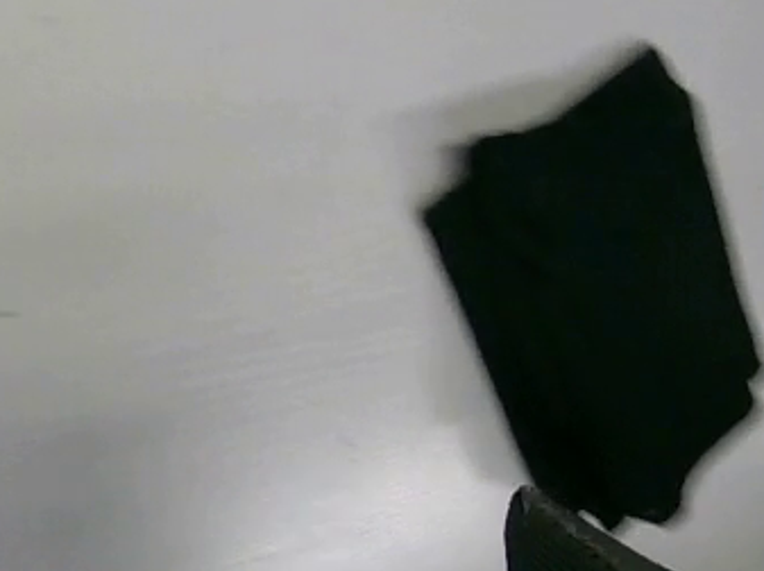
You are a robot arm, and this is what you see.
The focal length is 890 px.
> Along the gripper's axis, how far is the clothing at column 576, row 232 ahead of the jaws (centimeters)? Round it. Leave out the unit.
23
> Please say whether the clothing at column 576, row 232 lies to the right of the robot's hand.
Yes.
